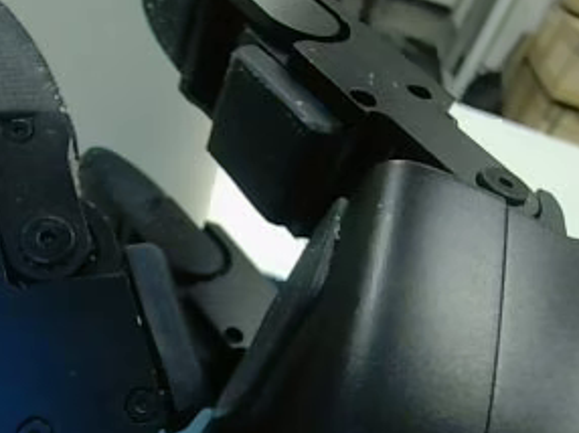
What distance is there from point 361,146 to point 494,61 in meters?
3.852

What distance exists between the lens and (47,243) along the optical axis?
2.90 inches

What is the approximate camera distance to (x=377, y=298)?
0.066 m

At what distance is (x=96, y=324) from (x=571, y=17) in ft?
11.255

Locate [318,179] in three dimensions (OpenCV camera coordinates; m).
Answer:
(0.004, -0.006, 0.099)

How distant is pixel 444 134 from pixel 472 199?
2.0 cm

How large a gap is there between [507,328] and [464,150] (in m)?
0.037

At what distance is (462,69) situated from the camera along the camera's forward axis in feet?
11.805

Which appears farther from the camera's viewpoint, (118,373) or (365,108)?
(365,108)

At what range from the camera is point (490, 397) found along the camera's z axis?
6.2 centimetres

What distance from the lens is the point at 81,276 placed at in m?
0.074

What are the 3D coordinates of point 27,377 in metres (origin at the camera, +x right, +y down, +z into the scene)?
(-0.032, 0.019, 0.068)

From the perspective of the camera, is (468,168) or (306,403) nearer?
(306,403)

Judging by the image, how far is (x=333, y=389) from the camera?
59 mm

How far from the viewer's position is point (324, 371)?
6.2 centimetres

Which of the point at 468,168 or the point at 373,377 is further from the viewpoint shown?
the point at 468,168

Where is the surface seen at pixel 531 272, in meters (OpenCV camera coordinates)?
(0.028, 0.007, 0.077)

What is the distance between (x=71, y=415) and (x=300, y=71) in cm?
6.4

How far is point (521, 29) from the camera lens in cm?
360.0

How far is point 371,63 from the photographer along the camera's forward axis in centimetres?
10.8
